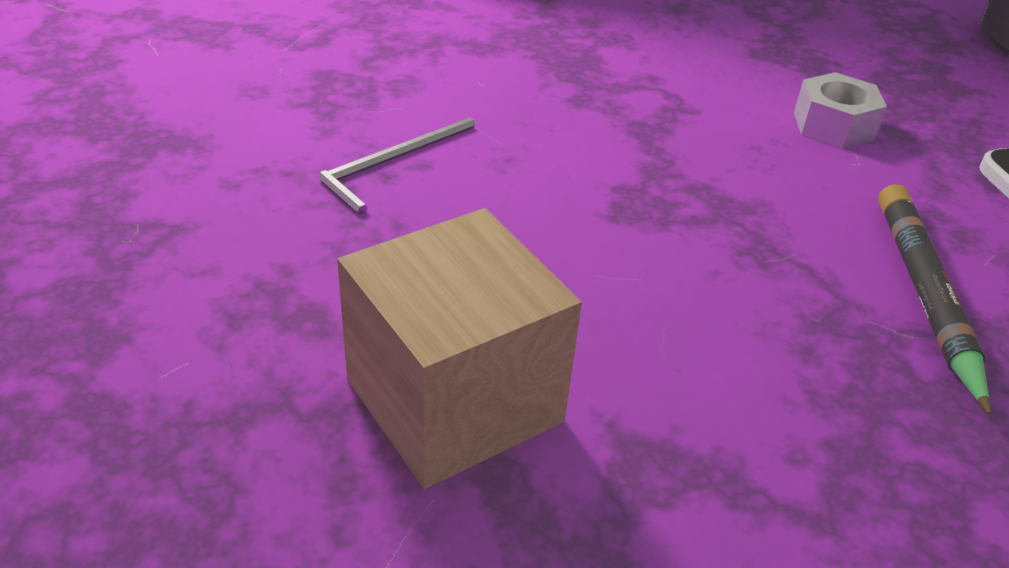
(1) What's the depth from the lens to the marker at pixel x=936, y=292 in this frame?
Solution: 31.9 centimeters
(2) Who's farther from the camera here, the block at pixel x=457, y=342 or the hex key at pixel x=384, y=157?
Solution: the hex key
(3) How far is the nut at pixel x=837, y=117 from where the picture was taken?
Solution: 39.8 centimeters
